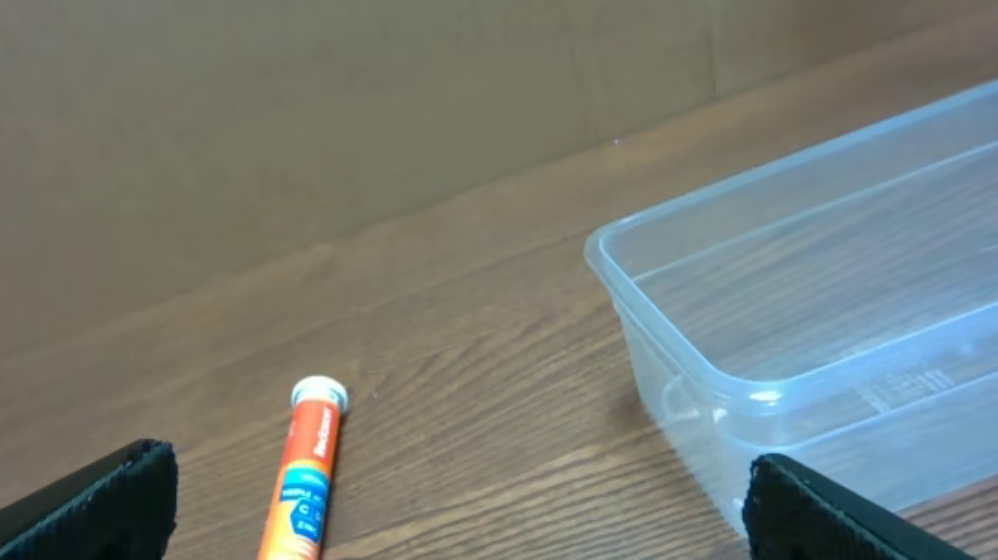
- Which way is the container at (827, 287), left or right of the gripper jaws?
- right
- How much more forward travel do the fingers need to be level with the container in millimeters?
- about 239 millimeters
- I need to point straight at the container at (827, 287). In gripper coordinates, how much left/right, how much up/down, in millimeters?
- right by 217 millimeters, then down by 94 millimeters
